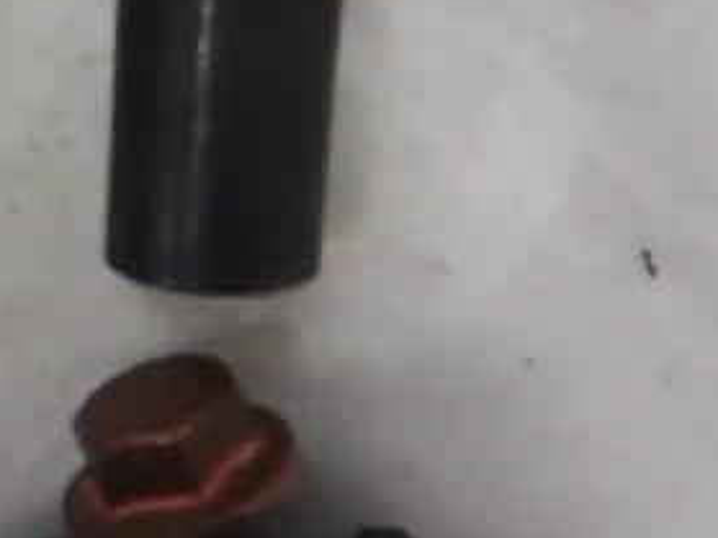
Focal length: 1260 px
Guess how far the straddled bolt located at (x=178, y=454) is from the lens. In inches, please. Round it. about 4in
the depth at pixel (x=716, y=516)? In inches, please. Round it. about 5in
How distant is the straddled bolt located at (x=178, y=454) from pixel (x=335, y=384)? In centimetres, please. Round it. about 2cm
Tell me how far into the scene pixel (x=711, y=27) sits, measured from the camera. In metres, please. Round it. about 0.11m
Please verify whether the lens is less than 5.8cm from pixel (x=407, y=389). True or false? false
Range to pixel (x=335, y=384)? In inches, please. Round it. about 4in
